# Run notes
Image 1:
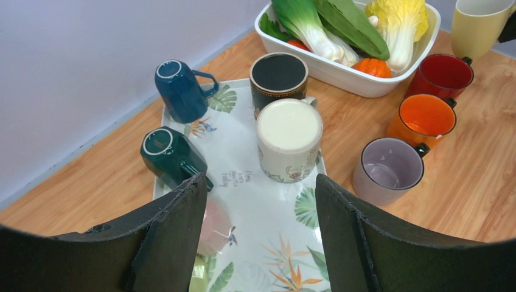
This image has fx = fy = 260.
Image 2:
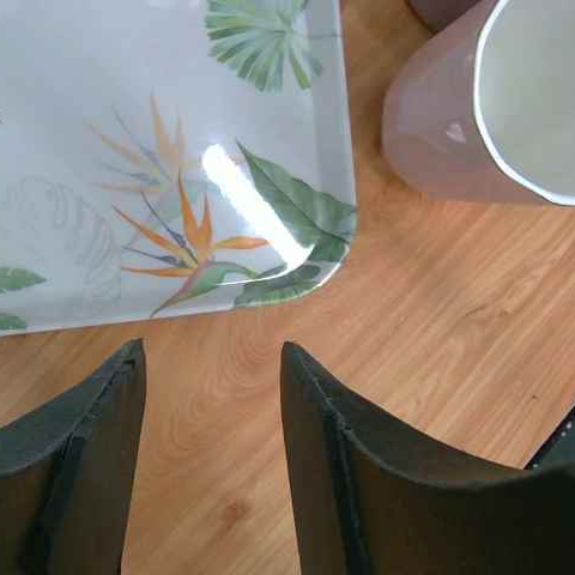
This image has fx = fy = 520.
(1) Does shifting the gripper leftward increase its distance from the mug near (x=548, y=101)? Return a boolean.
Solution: true
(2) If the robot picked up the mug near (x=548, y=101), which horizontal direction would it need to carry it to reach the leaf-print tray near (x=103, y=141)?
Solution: left
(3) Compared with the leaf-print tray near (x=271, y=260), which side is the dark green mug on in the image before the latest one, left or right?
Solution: left
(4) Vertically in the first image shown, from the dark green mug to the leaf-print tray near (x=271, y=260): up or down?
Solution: down
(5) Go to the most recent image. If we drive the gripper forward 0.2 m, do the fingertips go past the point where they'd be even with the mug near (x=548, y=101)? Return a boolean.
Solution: true
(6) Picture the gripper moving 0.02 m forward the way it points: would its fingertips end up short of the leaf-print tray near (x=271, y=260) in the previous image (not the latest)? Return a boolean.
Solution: true
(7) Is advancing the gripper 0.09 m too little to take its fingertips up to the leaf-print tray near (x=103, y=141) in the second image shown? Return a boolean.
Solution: true
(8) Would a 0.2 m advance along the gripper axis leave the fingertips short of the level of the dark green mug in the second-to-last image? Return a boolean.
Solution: false
